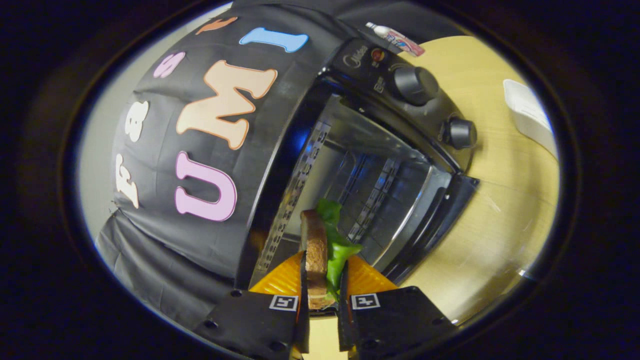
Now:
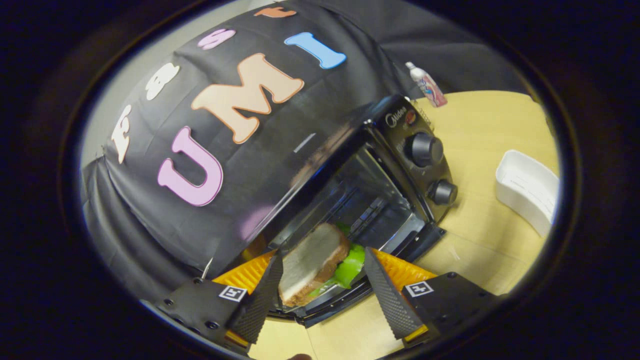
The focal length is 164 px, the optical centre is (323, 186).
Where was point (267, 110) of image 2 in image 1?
[251, 108]
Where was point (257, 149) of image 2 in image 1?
[257, 147]
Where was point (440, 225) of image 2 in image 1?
[469, 174]
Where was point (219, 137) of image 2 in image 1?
[216, 149]
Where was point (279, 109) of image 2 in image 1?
[262, 103]
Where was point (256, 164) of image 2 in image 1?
[263, 162]
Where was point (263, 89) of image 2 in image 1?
[239, 91]
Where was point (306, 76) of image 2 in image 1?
[276, 65]
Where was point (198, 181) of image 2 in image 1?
[214, 197]
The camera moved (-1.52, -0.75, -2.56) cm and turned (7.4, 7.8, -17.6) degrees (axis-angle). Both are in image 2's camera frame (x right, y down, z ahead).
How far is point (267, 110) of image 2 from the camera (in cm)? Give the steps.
Match in image 1: (251, 108)
Lens distortion: too large to triangulate
Depth by eye ~ 49.2 cm
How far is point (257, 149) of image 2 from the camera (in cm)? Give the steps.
Match in image 1: (257, 147)
Lens distortion: too large to triangulate
Depth by eye ~ 52.1 cm
